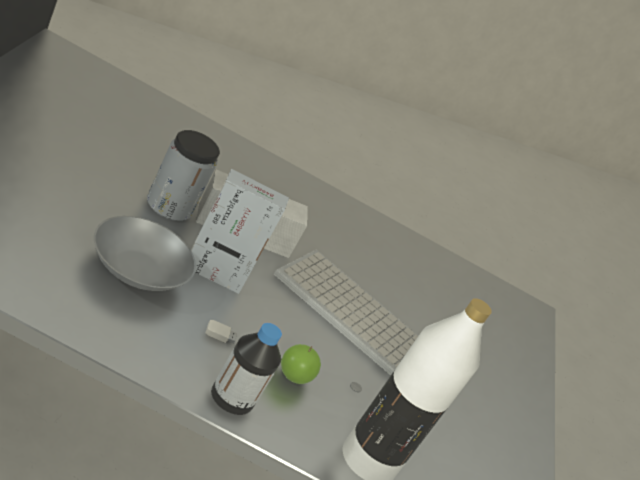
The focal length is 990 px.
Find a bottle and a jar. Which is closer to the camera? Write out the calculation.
Bottle: pixel (417, 394), depth ≈ 129.9 cm
Jar: pixel (183, 175), depth ≈ 160.2 cm
Compare the depths: 129.9 < 160.2
Closer: bottle
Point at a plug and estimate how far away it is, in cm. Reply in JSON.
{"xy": [220, 332], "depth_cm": 147.2}
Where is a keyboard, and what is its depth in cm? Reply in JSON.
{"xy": [349, 309], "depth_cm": 166.4}
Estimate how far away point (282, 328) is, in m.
1.567
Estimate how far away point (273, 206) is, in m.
1.493
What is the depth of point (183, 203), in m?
1.635
